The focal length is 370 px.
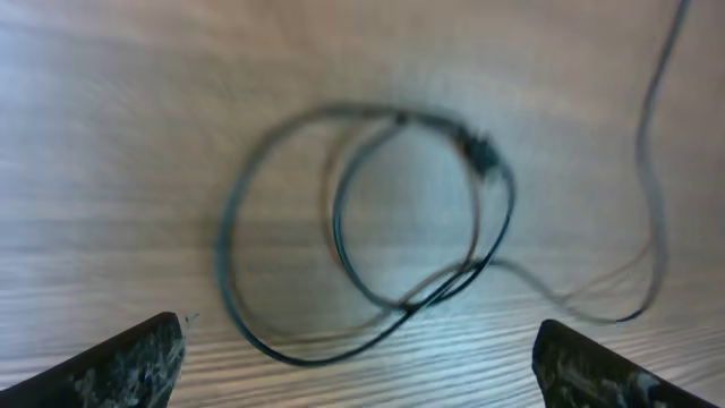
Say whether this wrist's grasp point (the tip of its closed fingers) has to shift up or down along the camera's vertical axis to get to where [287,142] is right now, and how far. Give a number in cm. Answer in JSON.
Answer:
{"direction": "up", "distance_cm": 6.1}

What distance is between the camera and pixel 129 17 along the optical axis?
0.125m

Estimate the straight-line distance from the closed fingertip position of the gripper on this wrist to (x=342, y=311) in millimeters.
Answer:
101

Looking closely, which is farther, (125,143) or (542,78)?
(542,78)

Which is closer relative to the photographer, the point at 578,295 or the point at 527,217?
the point at 527,217

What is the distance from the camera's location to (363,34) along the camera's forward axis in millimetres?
159

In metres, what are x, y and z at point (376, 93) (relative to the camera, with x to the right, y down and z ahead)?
(0.006, -0.051, 0.169)

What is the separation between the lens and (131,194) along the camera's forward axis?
0.140 meters

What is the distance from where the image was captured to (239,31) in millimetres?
140

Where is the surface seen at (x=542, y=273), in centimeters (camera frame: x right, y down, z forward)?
(12.3, 4.7, 25.2)

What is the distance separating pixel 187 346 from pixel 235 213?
0.214ft

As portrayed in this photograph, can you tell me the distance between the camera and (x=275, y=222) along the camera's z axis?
16.6 cm

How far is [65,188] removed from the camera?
0.131m

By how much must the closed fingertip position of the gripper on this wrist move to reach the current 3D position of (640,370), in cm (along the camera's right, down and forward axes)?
(5.1, -0.4, -2.9)

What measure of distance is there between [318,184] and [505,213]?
0.120 meters

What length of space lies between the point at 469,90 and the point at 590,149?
108mm

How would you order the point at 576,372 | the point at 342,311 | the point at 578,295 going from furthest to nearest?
the point at 578,295
the point at 342,311
the point at 576,372

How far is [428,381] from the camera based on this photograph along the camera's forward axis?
23.5 centimetres

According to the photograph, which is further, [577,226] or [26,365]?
[577,226]

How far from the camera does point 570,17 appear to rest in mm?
202

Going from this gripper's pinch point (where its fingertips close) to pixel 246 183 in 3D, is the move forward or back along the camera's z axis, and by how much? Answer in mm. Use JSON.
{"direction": "forward", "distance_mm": 61}

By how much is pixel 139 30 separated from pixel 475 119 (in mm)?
154

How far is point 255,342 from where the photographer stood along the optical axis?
7.00 inches

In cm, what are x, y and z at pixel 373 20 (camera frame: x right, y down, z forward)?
(0.4, -8.0, 15.9)

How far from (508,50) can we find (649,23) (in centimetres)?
11.6

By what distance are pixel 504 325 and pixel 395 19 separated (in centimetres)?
20.4

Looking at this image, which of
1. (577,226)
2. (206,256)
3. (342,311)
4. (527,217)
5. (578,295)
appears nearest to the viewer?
(206,256)
